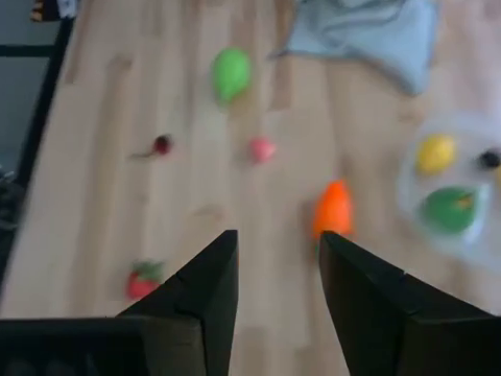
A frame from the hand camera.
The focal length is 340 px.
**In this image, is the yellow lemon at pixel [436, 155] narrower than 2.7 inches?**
yes

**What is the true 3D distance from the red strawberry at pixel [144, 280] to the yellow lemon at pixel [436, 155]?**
13.4 inches

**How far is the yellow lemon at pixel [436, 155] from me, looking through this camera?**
14.9 inches

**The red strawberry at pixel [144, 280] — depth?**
13.3 inches

